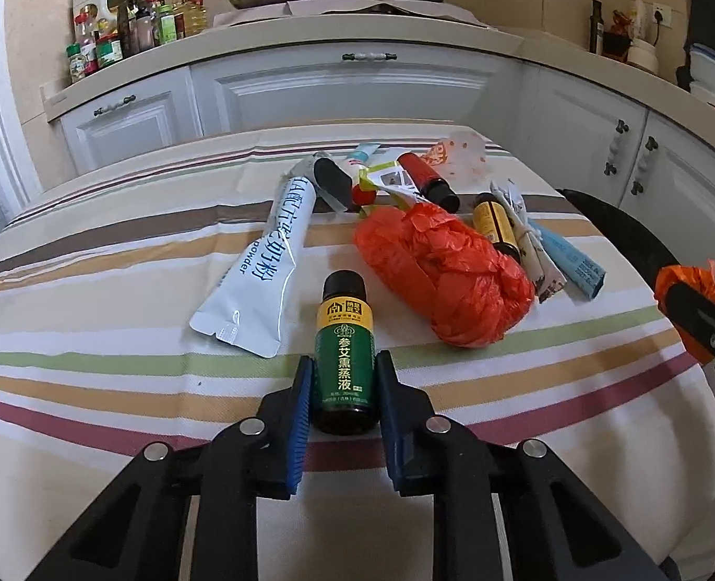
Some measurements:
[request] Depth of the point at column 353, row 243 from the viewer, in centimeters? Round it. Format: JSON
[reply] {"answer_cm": 19}
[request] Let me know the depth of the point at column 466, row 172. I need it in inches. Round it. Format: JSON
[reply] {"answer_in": 10}
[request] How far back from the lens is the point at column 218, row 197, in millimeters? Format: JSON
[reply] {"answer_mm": 242}
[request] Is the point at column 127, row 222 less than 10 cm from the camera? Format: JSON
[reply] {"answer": false}
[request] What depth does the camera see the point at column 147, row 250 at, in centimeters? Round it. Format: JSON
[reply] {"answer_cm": 19}
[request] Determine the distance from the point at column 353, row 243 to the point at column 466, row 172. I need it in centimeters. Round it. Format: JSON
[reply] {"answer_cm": 14}
